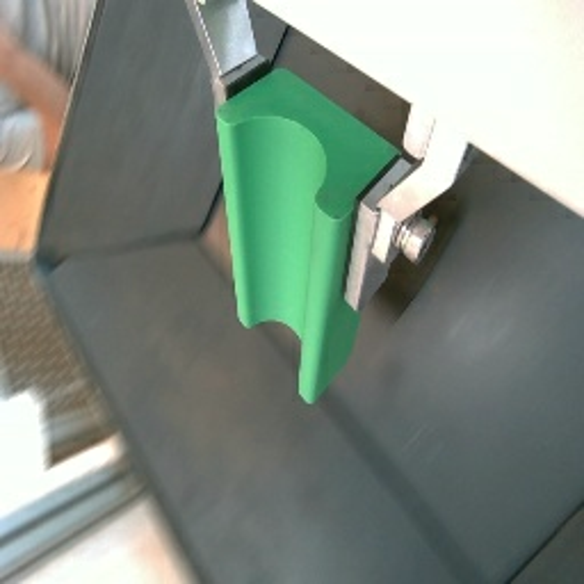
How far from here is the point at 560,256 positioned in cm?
33.3

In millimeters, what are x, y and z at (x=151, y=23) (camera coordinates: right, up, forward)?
(-169, 254, 446)

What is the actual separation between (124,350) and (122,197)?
0.170 m

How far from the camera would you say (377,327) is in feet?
1.382

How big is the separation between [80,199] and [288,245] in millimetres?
466

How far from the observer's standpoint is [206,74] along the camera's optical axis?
1.547 ft

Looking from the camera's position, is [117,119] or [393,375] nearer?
[393,375]

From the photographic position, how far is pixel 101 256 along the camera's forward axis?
1.768ft

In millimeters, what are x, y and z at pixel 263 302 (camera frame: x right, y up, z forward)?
(-11, -4, 187)

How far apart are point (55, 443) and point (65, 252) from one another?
0.536 metres

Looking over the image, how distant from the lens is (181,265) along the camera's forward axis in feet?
1.747

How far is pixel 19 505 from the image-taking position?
15.05 inches

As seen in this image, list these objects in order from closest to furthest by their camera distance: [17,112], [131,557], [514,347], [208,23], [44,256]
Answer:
[208,23], [514,347], [131,557], [44,256], [17,112]

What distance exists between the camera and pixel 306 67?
45.7cm

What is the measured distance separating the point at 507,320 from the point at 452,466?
0.431ft

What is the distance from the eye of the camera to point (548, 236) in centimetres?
33.7

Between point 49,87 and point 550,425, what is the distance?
0.956 metres

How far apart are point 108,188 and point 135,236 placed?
6.3 cm

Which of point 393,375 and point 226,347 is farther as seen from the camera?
point 226,347

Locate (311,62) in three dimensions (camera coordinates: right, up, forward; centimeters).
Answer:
(3.3, 22.0, 45.4)

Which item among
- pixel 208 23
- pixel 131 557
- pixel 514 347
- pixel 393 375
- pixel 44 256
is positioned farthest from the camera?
pixel 44 256

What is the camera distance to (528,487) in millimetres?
351
